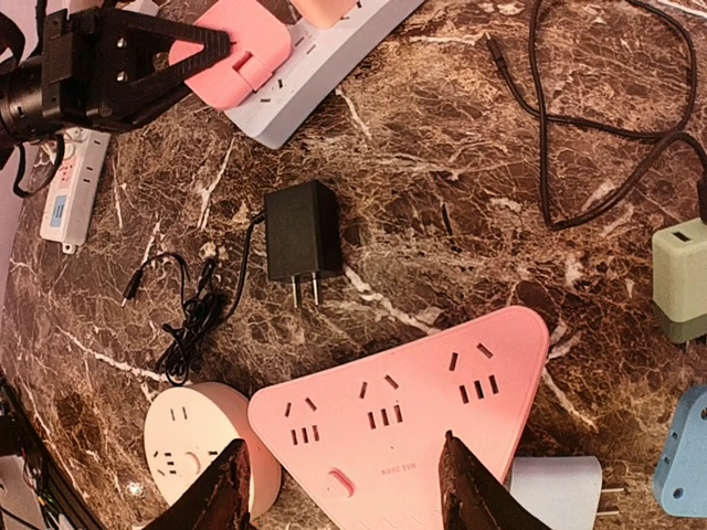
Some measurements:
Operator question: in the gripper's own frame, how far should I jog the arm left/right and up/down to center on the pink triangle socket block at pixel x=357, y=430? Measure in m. 0.006 m right, 0.045 m down.
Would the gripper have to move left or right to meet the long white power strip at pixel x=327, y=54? Left.
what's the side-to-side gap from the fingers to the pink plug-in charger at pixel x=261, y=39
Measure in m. 0.049 m left.
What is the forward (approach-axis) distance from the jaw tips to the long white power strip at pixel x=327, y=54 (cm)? Around 16.9 cm.
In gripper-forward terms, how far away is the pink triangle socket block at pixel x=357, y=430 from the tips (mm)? Around 48 mm.
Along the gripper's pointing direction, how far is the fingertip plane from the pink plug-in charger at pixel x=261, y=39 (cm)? Around 16.5 cm.
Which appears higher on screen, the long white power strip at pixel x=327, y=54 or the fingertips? The long white power strip at pixel x=327, y=54.
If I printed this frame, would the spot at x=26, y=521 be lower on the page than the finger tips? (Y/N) Y.
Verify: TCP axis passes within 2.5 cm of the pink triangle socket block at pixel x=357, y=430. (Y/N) N.
